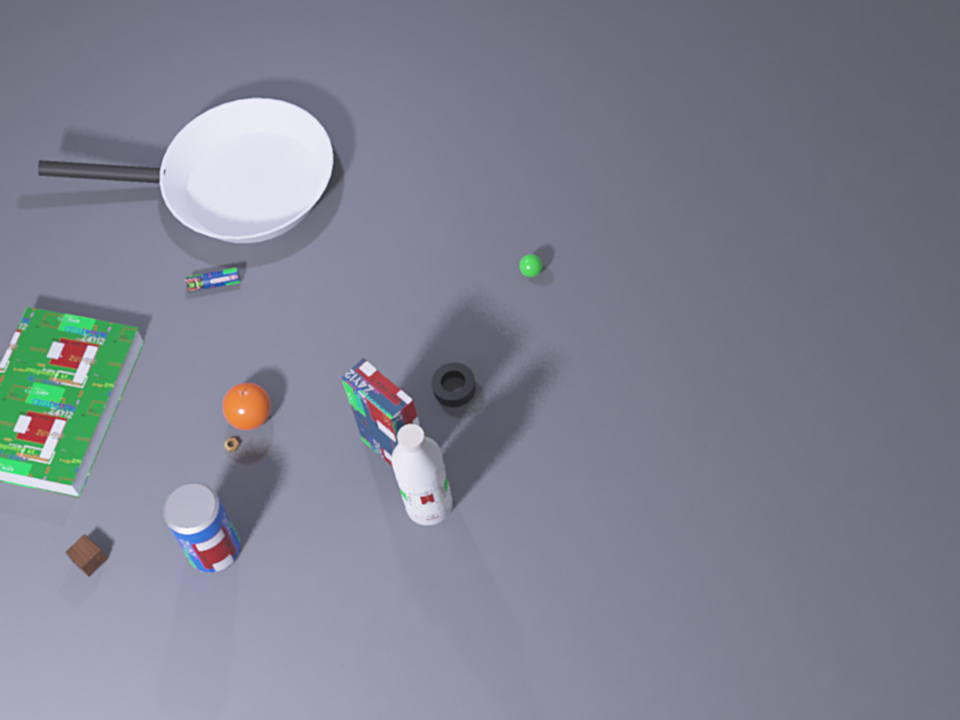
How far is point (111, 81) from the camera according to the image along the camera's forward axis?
95.55 inches

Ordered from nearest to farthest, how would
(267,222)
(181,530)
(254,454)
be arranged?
(181,530), (254,454), (267,222)

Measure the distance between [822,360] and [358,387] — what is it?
0.592 m

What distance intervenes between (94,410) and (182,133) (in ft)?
1.442

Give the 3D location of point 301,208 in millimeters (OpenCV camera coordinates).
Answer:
(-246, -208, 2271)

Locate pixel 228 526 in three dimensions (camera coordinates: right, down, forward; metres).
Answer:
(-0.299, 0.198, 1.962)

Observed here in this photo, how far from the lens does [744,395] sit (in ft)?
6.769

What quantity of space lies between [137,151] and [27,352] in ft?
1.196

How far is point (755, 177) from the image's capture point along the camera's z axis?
2.231m

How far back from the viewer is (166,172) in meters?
2.280

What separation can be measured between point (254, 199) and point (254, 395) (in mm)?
346

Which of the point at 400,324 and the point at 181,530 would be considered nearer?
the point at 181,530

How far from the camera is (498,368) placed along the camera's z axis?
2.116 metres

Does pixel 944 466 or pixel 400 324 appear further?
pixel 400 324

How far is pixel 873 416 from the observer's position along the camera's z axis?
6.665 ft

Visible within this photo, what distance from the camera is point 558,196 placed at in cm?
224.6

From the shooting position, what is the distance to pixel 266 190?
2.292 metres
